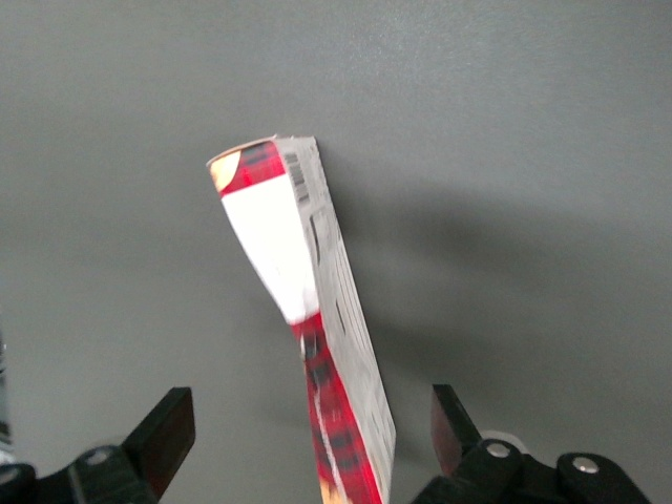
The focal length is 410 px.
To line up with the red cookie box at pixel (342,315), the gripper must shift right.
